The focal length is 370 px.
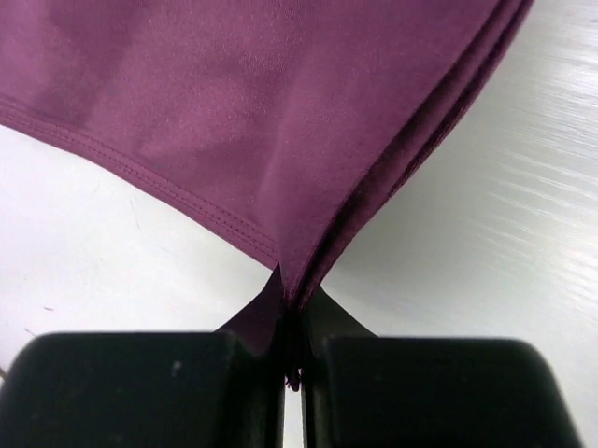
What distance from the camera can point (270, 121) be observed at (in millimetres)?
138

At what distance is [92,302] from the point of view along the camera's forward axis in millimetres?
241

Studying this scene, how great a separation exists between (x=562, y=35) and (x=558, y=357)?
0.341 feet

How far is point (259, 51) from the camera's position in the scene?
0.129m

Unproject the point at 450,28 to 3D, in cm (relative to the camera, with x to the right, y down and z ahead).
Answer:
(4.3, -5.7, 10.4)

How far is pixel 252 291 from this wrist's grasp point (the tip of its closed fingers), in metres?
0.036

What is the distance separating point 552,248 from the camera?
11.6cm

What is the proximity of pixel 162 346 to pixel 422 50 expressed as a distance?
110mm

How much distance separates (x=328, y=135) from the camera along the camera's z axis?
5.00 inches

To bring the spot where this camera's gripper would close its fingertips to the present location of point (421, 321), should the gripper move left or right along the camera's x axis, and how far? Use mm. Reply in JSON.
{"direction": "right", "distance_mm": 52}

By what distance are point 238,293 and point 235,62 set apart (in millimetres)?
105

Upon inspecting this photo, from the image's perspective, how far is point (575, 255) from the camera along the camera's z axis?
114 mm

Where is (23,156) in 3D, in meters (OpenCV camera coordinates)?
(-0.163, -0.041, 0.214)

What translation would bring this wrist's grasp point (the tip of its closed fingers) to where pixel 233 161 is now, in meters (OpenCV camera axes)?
(-0.024, -0.044, 0.001)

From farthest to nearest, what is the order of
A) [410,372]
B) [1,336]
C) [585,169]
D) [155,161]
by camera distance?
[1,336], [155,161], [585,169], [410,372]

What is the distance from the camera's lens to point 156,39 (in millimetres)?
143

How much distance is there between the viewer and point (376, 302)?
151mm

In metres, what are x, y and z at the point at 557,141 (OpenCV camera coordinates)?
(0.074, -0.024, 0.105)

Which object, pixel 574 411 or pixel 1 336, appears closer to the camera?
pixel 574 411

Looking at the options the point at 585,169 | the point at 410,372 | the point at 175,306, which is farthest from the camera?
the point at 175,306

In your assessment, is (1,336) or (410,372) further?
(1,336)

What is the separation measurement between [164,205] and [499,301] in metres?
0.151

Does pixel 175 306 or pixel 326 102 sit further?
pixel 175 306

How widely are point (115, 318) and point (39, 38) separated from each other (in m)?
0.163

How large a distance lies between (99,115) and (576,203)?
7.58 inches

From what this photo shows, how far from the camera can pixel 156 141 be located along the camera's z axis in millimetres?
161

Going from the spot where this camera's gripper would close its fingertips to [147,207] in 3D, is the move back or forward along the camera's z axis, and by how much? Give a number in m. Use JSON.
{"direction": "forward", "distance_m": 0.036}
